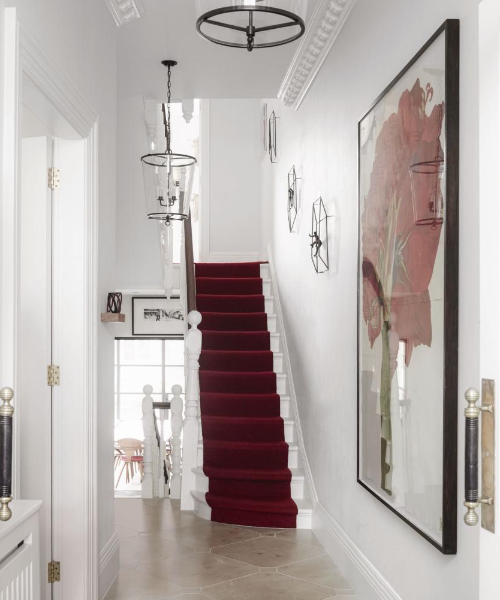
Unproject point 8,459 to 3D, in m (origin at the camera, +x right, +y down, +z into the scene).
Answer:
(-0.56, 0.37, 1.58)

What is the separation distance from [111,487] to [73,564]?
654 mm

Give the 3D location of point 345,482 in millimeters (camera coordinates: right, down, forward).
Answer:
(535, 1020, 3816)

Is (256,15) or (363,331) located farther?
(363,331)

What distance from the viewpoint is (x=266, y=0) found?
1.74m

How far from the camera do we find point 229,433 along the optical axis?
17.8ft

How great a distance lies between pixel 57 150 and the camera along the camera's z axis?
3.28 metres

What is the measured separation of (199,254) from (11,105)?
7346mm

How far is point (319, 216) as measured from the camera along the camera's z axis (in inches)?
184

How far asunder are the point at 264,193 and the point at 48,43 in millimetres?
6208

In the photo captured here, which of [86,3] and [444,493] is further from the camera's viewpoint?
[86,3]

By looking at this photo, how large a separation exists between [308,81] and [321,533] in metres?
3.21

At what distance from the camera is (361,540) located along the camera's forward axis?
3455 mm

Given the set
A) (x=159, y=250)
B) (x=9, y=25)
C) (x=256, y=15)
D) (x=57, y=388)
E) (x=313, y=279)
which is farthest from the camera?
(x=159, y=250)

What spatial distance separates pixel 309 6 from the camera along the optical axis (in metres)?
3.96

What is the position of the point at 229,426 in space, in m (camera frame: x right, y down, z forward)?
(-0.16, 1.01, 5.44)

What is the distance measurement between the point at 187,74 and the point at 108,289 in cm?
225

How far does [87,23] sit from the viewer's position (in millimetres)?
3283

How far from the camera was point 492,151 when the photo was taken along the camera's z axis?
149cm

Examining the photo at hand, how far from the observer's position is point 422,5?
2.67m

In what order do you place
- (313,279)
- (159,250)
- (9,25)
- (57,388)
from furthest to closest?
(159,250) → (313,279) → (57,388) → (9,25)

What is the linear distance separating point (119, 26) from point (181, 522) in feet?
11.1

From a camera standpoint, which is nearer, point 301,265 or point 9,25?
point 9,25
